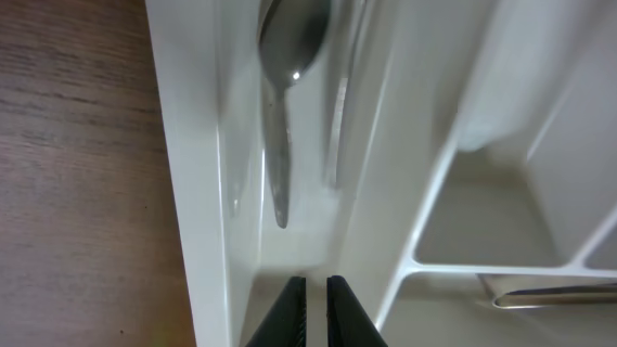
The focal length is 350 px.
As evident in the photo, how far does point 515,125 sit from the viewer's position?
16.6 centimetres

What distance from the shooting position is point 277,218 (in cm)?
19.8

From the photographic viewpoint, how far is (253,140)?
16.2 cm

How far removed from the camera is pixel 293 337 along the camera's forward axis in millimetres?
75

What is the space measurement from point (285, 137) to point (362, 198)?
52mm

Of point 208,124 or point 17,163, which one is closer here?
point 208,124

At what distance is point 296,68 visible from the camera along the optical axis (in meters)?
0.137

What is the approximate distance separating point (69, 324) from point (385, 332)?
0.226 meters

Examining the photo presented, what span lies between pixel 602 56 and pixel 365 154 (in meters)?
0.104

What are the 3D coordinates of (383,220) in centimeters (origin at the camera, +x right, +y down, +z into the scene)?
(3.4, 2.2, 16.1)

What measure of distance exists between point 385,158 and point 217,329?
0.119 meters

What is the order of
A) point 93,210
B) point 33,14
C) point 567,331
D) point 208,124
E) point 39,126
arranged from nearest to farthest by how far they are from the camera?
point 208,124 → point 33,14 → point 39,126 → point 93,210 → point 567,331

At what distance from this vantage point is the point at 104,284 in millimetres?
234

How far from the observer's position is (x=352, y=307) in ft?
0.240

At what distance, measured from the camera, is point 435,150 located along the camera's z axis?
0.397 ft

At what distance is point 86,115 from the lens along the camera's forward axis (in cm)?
16.0

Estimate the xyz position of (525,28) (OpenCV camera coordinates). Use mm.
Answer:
(88, -59, 139)

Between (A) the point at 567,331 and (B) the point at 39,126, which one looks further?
(A) the point at 567,331

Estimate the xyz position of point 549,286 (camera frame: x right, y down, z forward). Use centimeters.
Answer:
(15.9, 7.5, 22.5)

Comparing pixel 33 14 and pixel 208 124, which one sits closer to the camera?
pixel 208 124

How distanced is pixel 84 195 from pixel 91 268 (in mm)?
62

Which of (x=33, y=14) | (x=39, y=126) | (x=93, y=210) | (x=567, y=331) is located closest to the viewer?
(x=33, y=14)

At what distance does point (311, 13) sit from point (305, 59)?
17mm
